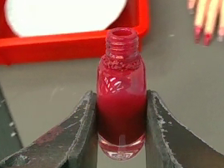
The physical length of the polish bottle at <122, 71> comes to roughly 5.5 cm.
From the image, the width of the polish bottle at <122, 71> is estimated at 1.9 cm.
